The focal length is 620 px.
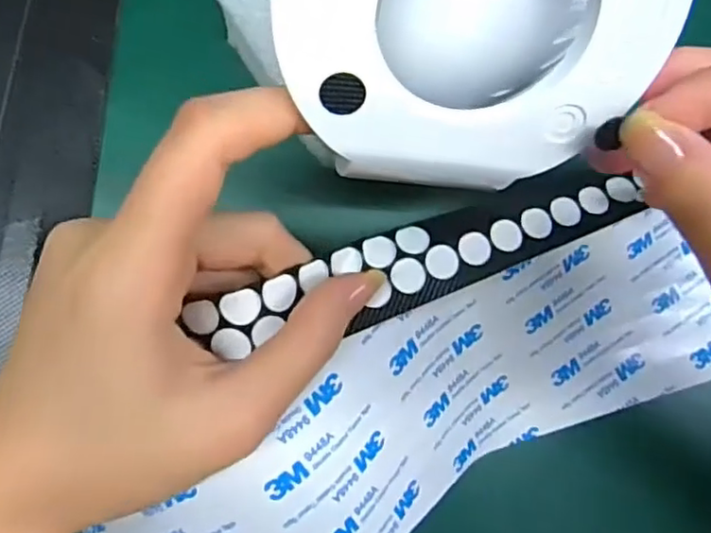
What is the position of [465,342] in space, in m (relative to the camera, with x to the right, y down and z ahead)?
(0.038, 0.026, 0.209)

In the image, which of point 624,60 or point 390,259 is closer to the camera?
point 624,60

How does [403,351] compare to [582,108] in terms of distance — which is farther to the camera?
[403,351]

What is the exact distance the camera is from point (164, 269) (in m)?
0.13

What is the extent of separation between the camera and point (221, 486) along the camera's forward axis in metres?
0.17

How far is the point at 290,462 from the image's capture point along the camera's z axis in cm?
17.4

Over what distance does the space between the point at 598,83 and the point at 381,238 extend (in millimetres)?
71

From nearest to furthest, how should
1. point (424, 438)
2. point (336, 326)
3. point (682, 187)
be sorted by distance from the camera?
point (682, 187)
point (336, 326)
point (424, 438)

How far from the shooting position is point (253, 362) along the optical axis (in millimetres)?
151

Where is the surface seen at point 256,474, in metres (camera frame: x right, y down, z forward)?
(-0.027, 0.057, 0.172)

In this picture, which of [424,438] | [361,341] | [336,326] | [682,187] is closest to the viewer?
[682,187]

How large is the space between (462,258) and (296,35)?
81 mm

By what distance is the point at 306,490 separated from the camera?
0.581ft

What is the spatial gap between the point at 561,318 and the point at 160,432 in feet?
0.49

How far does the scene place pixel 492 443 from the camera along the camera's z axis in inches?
9.00

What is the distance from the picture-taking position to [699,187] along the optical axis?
0.13 metres

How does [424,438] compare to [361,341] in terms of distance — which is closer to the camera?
[361,341]

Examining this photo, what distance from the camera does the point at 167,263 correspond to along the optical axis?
0.431ft

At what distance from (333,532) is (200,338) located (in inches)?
2.81

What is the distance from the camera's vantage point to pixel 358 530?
0.616 ft

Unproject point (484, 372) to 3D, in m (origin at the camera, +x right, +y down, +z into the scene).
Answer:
(0.046, 0.038, 0.218)
